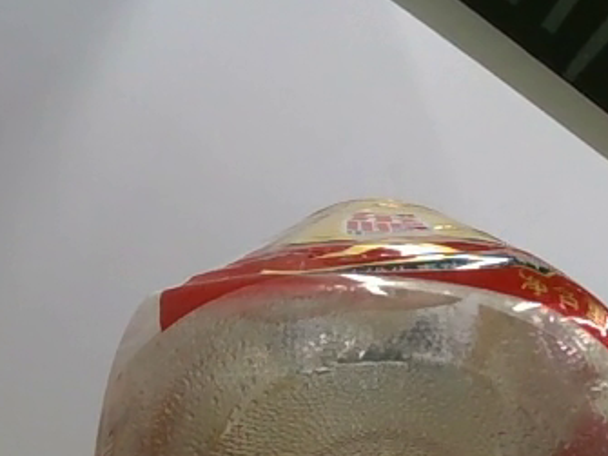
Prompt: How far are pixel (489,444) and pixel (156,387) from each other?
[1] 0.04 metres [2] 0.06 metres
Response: 1

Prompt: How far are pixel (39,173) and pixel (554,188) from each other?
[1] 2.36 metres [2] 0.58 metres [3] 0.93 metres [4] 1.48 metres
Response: 2

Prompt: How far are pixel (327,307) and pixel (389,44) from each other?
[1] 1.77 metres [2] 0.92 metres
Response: 2

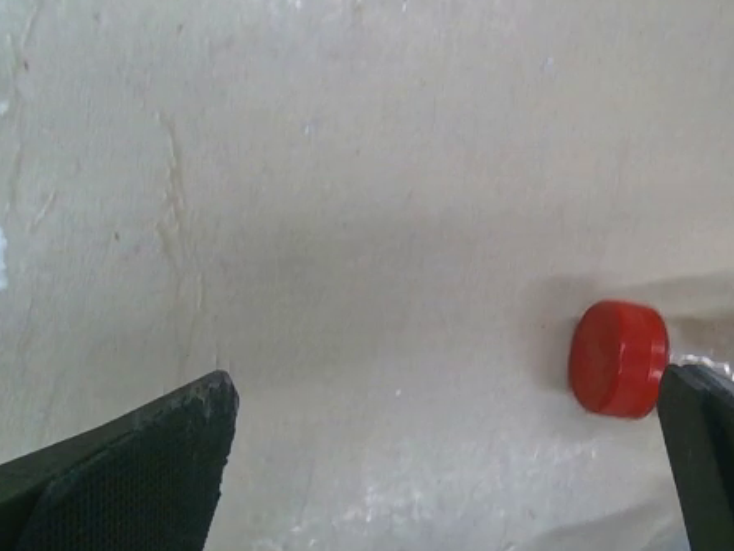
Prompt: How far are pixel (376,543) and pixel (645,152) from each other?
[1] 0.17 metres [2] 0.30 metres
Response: 1

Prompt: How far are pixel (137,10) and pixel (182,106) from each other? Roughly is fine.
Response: 0.03 metres

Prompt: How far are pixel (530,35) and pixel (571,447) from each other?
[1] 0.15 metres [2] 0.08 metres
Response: 1

